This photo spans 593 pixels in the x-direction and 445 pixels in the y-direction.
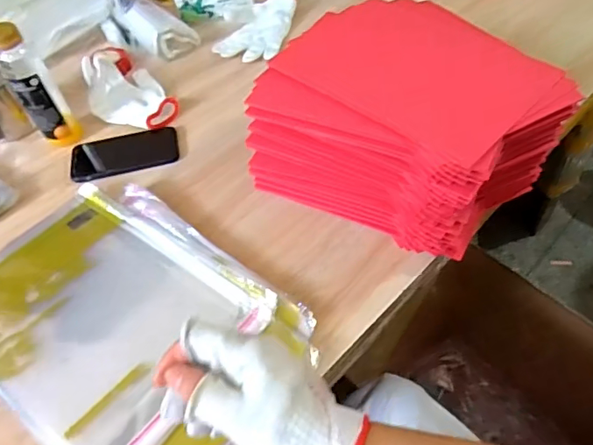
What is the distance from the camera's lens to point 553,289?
147.1cm

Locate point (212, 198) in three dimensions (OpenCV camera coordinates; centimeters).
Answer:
(-11.1, -3.2, 70.1)

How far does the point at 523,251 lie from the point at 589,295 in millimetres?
245

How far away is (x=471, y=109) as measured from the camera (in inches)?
22.72

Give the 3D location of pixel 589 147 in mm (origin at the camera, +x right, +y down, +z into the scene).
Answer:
(787, -202, 1263)

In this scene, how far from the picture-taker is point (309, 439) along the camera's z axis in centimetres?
31.0

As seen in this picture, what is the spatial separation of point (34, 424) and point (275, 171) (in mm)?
378

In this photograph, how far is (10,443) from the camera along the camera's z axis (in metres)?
0.52

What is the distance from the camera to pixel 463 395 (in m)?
1.24

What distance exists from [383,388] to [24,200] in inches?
21.21

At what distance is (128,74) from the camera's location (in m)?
0.89

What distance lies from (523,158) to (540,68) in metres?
0.11

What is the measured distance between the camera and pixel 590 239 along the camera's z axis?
59.31 inches

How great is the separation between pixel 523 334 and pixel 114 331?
84.4 cm

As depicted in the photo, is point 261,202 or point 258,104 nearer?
point 258,104

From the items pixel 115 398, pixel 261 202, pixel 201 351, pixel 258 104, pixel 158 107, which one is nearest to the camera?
pixel 201 351

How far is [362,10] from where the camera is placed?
0.70 meters

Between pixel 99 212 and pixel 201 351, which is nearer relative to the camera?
pixel 201 351

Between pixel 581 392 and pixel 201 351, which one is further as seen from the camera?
pixel 581 392

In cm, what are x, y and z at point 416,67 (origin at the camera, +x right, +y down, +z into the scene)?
(16.0, -20.4, 65.2)

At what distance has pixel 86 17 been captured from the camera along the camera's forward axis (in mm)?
940

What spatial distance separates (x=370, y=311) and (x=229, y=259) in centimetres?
18.0

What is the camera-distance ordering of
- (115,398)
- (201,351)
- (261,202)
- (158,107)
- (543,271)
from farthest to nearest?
(543,271)
(158,107)
(261,202)
(115,398)
(201,351)
